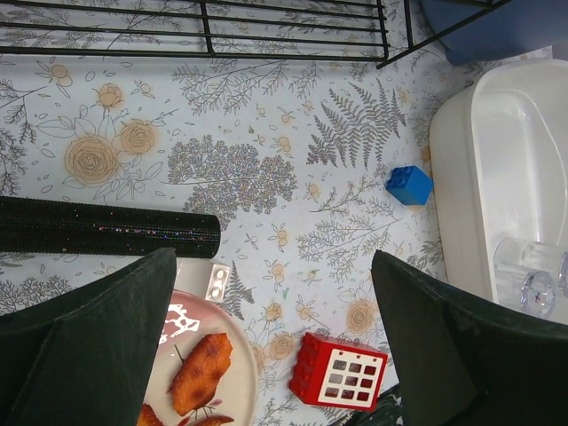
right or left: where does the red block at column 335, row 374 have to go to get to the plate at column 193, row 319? Left.
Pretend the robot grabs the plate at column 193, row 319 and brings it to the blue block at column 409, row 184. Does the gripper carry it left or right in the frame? Right.
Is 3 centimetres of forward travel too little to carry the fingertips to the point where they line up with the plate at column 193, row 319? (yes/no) Yes.
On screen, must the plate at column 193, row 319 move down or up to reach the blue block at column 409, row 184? Up.
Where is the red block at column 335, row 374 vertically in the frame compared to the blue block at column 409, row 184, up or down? Down.
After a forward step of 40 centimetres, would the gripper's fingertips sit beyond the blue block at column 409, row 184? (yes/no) Yes.
